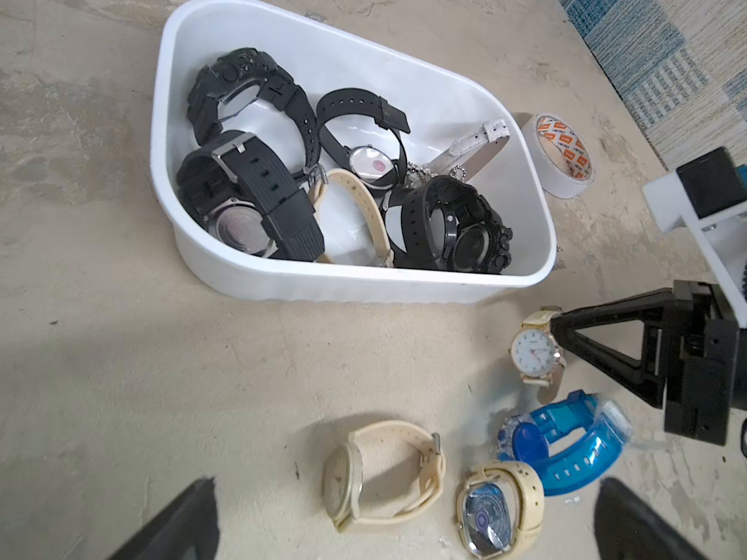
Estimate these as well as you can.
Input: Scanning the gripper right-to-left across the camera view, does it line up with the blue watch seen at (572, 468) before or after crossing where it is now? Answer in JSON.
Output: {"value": "before"}
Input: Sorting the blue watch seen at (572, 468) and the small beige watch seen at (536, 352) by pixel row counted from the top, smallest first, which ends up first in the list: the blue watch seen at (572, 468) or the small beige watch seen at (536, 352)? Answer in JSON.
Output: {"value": "the small beige watch"}
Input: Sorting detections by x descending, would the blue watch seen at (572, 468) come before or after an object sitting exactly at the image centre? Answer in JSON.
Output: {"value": "before"}
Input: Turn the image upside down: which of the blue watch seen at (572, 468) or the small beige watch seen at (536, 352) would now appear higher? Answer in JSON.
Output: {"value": "the blue watch"}
